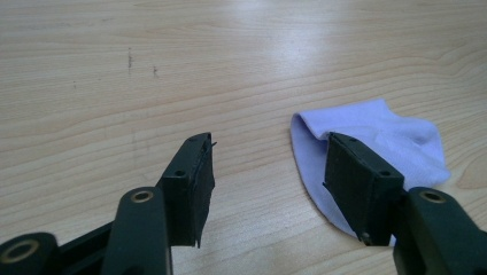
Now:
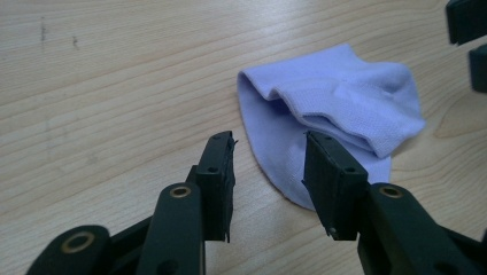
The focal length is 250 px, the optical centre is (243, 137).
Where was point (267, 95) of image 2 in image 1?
[319, 136]
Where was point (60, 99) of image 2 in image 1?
[143, 117]
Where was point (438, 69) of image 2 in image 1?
[459, 128]
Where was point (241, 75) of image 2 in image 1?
[296, 115]
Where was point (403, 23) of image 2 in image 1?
[429, 85]
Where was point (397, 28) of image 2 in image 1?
[424, 88]
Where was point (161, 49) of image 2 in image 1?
[225, 85]
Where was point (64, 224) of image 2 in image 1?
hidden
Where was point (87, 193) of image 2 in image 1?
hidden
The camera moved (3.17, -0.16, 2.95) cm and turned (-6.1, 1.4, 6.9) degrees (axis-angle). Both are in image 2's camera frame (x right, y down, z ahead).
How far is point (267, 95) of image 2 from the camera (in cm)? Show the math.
In image 1: (319, 136)
Lens distortion: small
Without the rotation = (319, 136) rotated by (6.1, -1.4, -6.9) degrees = (311, 101)
Parallax in x = 311 − 267 = 44 px
Pixels from centre = 311 − 243 = 68 px
Depth = (focal length × move right − pixels from centre × move ahead) ÷ parallax = (250 × 3.17 − 68 × 2.95) ÷ 44 = (792.5 − 200.6) ÷ 44 = 591.9 ÷ 44 = 13.5 cm
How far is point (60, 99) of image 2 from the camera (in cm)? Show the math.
In image 1: (143, 117)
Lens distortion: small
Without the rotation = (143, 117) rotated by (6.1, -1.4, -6.9) degrees = (131, 102)
Parallax in x = 131 − 60 = 71 px
Pixels from centre = 131 − 243 = -112 px
Depth = (focal length × move right − pixels from centre × move ahead) ÷ parallax = (250 × 3.17 − (-112) × 2.95) ÷ 71 = (792.5 − (-330.4)) ÷ 71 = 1122.9 ÷ 71 = 15.8 cm
